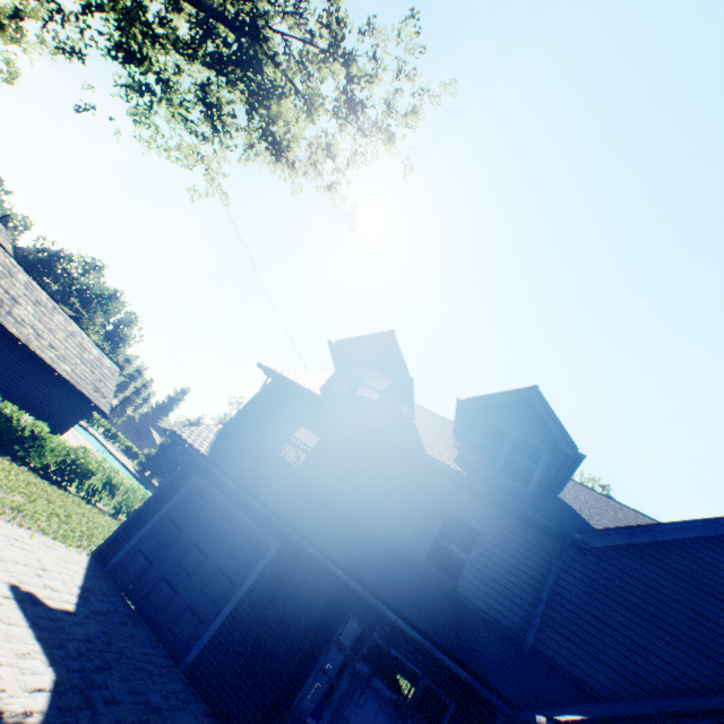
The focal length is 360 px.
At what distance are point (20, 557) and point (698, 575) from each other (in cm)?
1345

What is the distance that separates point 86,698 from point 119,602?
3.83 m

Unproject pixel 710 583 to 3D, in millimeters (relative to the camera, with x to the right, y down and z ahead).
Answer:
(7212, 4570, 7480)

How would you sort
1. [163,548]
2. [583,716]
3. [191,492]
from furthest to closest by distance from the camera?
[191,492] → [163,548] → [583,716]

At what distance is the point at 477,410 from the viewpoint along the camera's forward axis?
11062 millimetres

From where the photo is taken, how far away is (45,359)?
1698 cm

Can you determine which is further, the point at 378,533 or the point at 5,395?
the point at 5,395

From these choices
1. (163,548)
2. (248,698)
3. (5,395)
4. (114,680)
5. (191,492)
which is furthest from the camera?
(5,395)

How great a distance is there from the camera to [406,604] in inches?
277

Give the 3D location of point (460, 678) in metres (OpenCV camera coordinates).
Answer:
(1.64, 5.22, 5.98)

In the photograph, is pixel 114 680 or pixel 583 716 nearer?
pixel 583 716

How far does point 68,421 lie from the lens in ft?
62.3

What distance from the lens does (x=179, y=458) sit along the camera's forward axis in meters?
55.6

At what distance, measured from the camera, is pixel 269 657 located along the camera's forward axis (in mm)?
7570

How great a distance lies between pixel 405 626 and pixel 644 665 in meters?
4.64

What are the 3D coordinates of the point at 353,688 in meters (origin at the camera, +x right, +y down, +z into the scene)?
(-0.17, 6.48, 7.19)

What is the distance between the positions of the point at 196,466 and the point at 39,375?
12.4 meters

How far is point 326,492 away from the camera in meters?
9.79

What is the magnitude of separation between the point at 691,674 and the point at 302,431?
12.5 metres

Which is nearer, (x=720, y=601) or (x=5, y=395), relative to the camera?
(x=720, y=601)

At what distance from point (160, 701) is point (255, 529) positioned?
3.60 meters

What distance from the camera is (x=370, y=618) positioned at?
7.82m

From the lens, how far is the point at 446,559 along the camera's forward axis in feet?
49.5
